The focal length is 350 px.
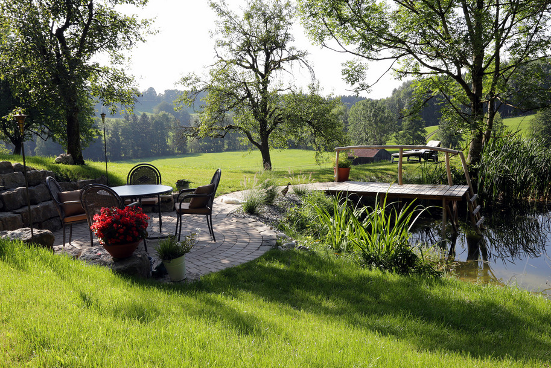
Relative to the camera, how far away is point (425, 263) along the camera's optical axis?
509 cm

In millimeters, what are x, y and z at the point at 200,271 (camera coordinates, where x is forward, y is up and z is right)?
(4476, -1107, -954)

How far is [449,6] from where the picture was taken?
11.6 meters

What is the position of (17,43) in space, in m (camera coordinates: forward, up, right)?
(11.27, 4.35, -7.96)

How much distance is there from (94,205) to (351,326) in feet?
12.3

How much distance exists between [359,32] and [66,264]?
39.0 ft

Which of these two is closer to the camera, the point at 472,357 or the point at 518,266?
the point at 472,357

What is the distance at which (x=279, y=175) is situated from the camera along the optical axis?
14202mm

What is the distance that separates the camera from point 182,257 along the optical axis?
408 centimetres

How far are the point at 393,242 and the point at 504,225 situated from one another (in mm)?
5609

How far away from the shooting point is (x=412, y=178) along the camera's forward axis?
40.8ft

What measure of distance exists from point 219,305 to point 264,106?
17.4 meters

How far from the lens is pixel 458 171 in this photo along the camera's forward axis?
39.8ft

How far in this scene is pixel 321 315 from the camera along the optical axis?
3.39m

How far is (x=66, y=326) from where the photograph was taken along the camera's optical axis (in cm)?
245

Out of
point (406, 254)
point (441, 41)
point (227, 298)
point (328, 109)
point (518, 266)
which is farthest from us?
point (328, 109)

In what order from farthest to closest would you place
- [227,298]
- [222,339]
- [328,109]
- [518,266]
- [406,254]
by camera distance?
[328,109] → [518,266] → [406,254] → [227,298] → [222,339]

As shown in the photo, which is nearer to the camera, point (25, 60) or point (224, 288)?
point (224, 288)

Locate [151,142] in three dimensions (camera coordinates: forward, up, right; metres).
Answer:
(74.16, 8.63, -25.63)

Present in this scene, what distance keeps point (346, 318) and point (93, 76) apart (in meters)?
12.3

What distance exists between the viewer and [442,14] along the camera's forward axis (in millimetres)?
11839

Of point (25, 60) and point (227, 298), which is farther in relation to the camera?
point (25, 60)

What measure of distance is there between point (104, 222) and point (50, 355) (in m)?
1.92
